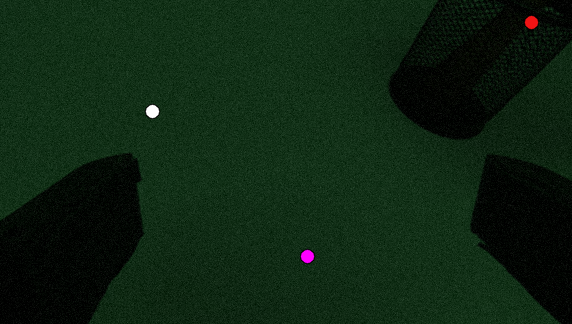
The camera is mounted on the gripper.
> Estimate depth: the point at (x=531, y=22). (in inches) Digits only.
7.5
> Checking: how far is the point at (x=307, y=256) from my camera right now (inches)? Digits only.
6.8
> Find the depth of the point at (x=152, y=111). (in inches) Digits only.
8.2
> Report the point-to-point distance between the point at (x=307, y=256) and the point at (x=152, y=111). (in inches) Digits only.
5.0
